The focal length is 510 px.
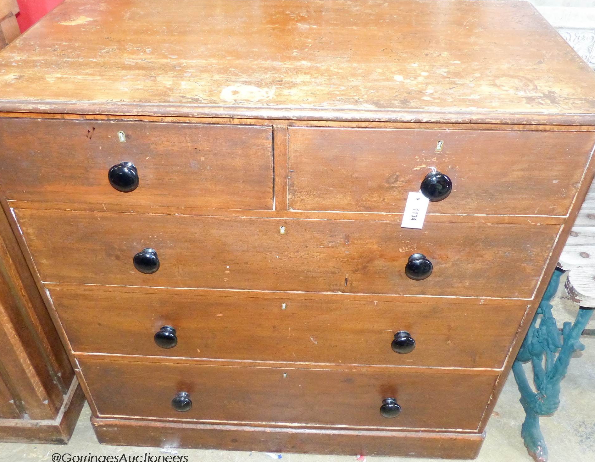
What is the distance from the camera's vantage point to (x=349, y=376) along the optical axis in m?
1.43

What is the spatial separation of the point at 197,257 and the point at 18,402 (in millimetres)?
901

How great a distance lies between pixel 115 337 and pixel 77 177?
50 cm

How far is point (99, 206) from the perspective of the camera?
1.08 metres

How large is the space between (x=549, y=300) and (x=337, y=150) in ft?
3.85

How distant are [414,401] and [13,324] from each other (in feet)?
3.77

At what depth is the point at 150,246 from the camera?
1.15 metres

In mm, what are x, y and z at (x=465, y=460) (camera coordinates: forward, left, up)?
(1662, -543, -746)

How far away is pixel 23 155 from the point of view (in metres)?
1.00

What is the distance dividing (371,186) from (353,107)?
0.18 meters

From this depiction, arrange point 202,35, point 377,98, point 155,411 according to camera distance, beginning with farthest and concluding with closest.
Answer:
point 155,411, point 202,35, point 377,98

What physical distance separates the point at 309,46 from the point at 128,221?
569 millimetres

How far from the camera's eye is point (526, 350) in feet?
5.78

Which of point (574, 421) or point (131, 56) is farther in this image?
point (574, 421)

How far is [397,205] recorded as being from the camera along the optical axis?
1.06m

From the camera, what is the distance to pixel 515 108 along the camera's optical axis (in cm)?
94

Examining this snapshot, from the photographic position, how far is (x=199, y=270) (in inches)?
47.1

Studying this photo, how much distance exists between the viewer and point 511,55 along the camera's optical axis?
1137 mm

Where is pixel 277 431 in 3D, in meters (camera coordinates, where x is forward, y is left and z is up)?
(1.59, 0.06, -0.63)

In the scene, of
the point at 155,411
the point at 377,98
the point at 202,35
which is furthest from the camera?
the point at 155,411

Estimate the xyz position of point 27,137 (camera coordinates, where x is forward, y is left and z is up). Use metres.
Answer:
(0.98, 0.52, 0.18)

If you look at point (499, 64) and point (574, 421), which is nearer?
point (499, 64)

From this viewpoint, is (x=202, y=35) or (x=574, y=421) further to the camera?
(x=574, y=421)
